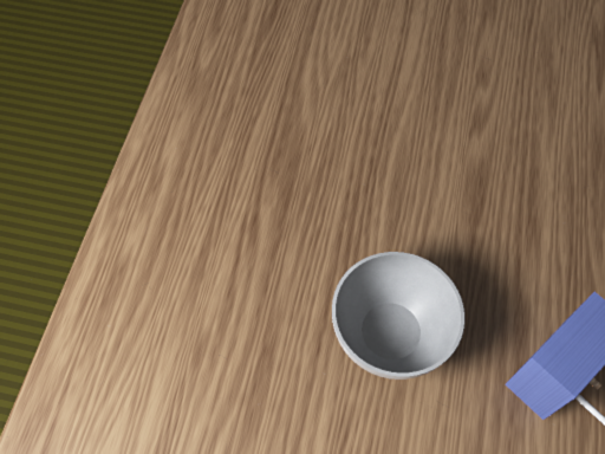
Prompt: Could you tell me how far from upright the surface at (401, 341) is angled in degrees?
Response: Approximately 90 deg.

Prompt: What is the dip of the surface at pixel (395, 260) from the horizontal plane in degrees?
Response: Approximately 79 deg.

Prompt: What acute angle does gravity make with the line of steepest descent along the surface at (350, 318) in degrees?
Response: Approximately 41 deg.

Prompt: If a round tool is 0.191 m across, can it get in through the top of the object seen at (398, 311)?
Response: Nope.

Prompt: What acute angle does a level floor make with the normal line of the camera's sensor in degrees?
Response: Approximately 62 deg.

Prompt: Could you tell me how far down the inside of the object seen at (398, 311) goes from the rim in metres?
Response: Approximately 0.045 m.

